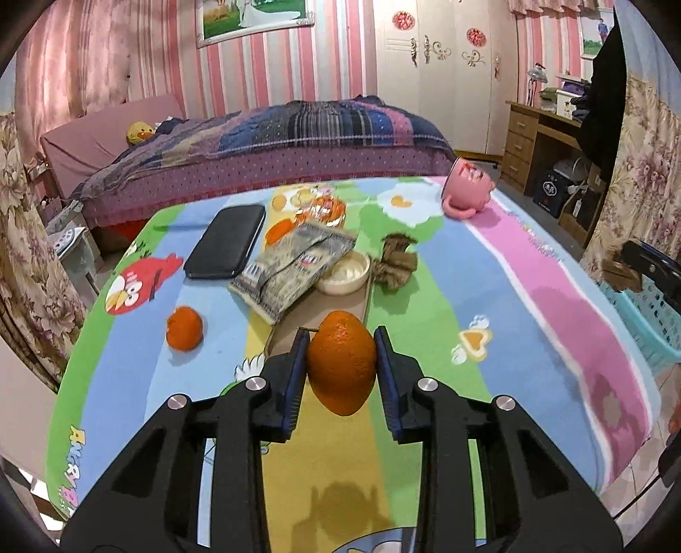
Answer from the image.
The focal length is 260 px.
I'd like the distance from the camera to pixel x=453, y=296.
Roughly 248 mm.
depth from camera for pixel x=269, y=232
It's about 339 mm away.
Looking at this photo, what's the depth of pixel x=492, y=378?
The depth is 176 mm.
